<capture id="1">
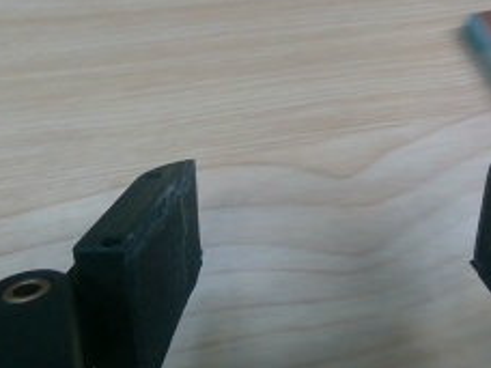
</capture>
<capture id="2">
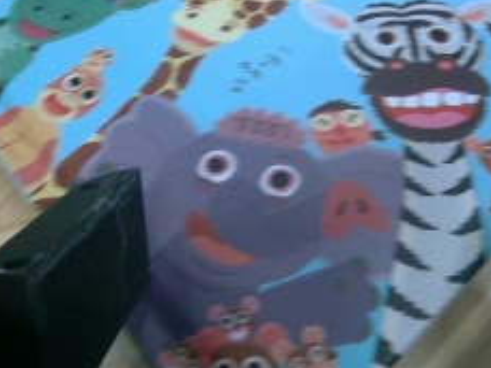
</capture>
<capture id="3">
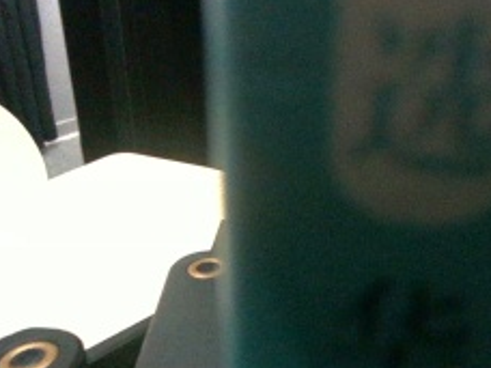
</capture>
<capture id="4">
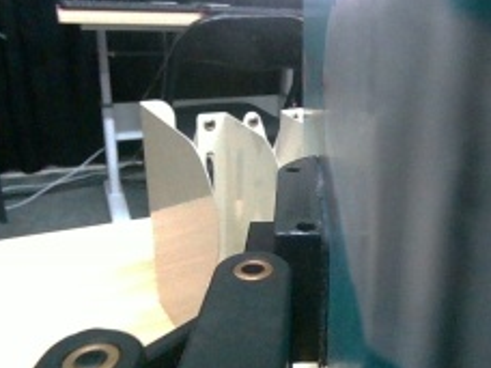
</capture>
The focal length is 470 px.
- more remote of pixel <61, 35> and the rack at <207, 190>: pixel <61, 35>
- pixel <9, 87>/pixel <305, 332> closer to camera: pixel <305, 332>
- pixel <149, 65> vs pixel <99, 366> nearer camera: pixel <99, 366>
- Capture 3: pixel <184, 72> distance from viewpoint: 1.412 m
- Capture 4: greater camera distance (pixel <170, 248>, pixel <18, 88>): pixel <18, 88>
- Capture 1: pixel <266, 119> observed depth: 0.152 m
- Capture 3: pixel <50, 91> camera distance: 2.407 m
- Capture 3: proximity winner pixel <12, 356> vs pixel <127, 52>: pixel <12, 356>
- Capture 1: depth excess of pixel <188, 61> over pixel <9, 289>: 0.100 m
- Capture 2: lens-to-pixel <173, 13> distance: 0.144 m
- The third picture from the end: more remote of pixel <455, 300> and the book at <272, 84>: the book at <272, 84>
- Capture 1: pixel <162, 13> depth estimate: 0.180 m
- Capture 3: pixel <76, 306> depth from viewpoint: 0.368 m
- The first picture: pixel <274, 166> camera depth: 0.142 m
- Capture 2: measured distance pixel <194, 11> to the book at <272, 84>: 0.037 m
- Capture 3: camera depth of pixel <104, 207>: 0.523 m
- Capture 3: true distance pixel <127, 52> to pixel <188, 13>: 0.208 m
